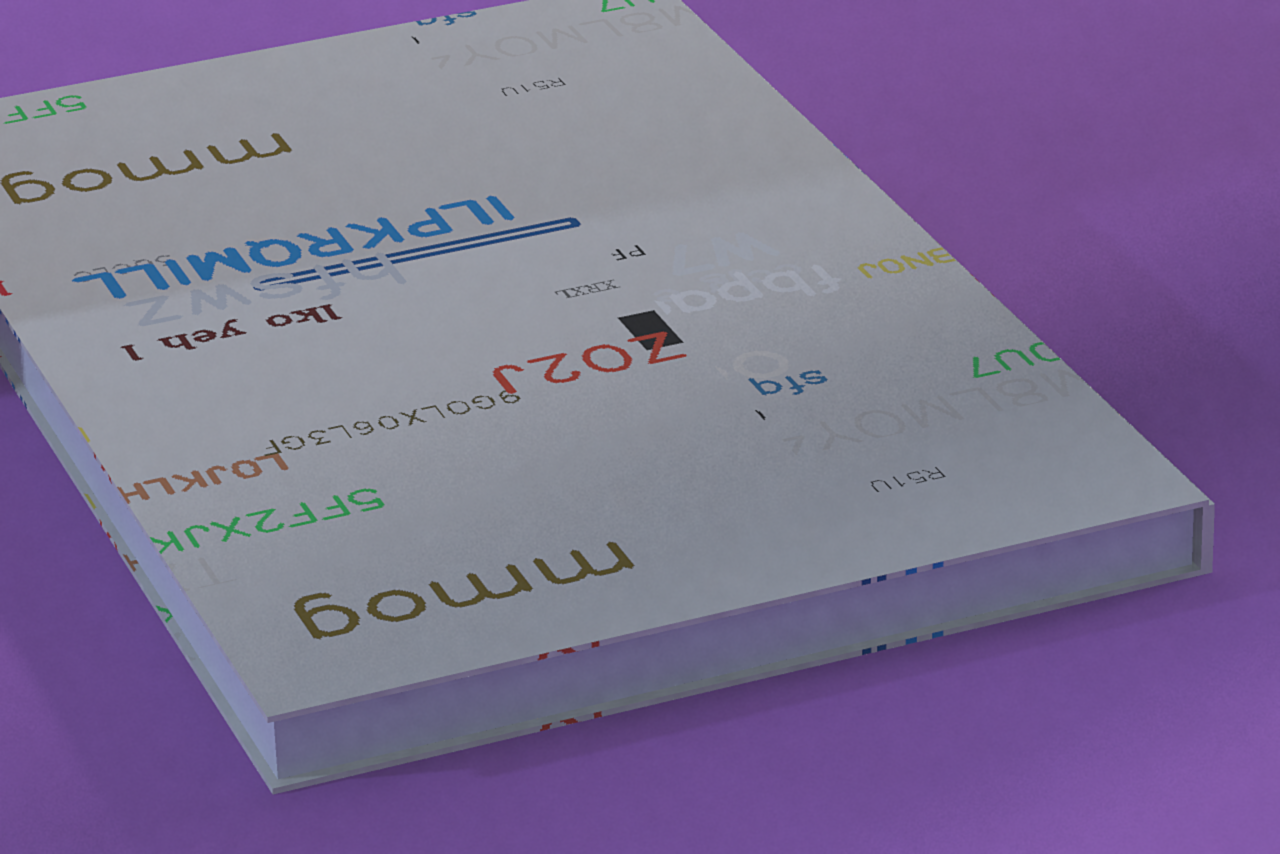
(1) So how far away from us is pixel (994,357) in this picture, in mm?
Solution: 787 mm from the camera.
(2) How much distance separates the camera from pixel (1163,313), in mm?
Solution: The depth is 827 mm.
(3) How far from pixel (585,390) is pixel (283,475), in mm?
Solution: Somewhere around 53 mm.
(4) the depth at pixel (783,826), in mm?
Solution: 692 mm or so.
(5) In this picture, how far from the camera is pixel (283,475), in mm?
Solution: About 758 mm from the camera.
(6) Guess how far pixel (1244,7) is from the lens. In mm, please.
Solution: That's 938 mm.
